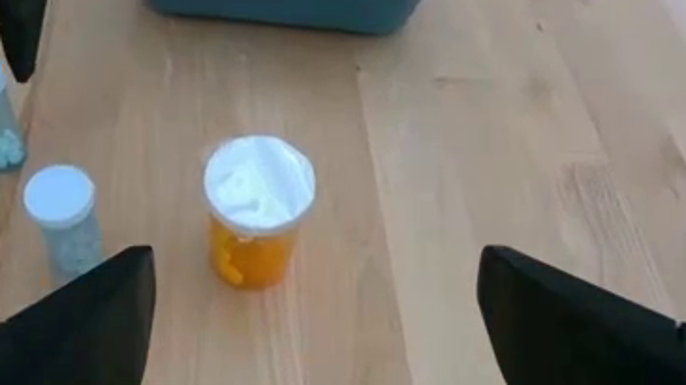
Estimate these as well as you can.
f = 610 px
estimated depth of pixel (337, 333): 28.2 cm
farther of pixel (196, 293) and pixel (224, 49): Pixel (224, 49)
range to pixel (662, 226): 35.2 cm
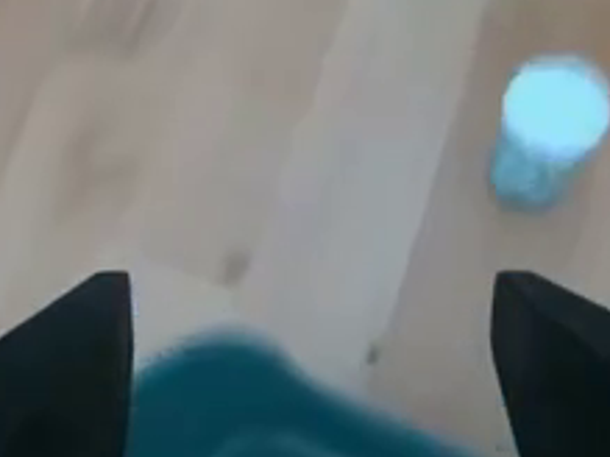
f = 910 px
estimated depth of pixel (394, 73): 30.3 cm
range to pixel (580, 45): 30.0 cm
